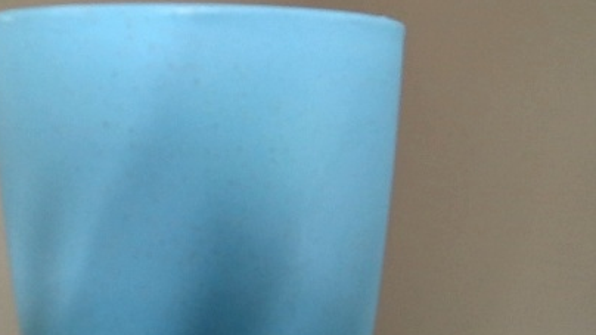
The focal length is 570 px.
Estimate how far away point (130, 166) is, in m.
0.077
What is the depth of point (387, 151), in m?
0.097
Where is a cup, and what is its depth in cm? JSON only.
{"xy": [198, 257], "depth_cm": 8.2}
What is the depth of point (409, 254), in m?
0.511
